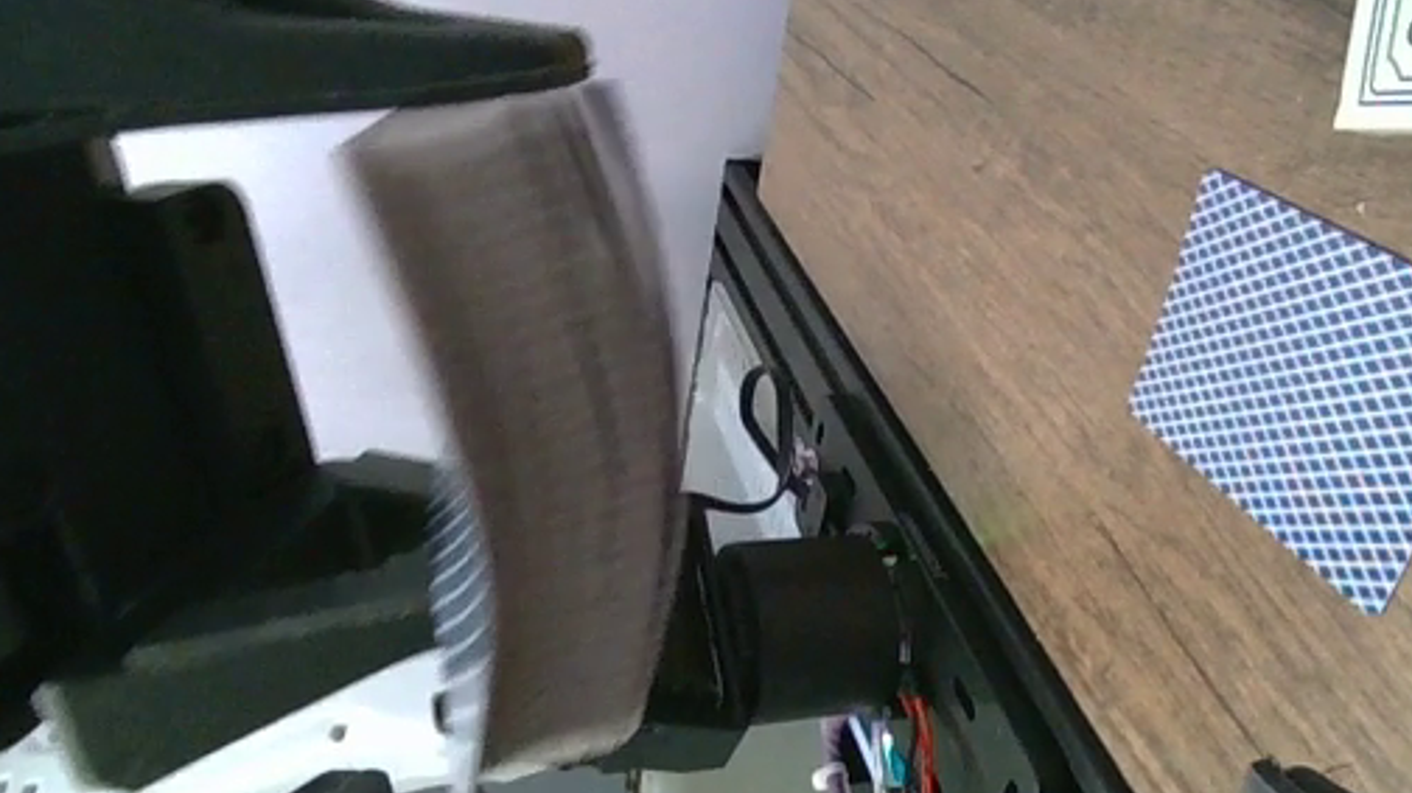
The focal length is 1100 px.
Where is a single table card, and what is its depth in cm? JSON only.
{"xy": [1323, 382], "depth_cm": 21.6}
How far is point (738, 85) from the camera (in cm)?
57.8
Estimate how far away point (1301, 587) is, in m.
0.224
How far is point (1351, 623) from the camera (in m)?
0.212
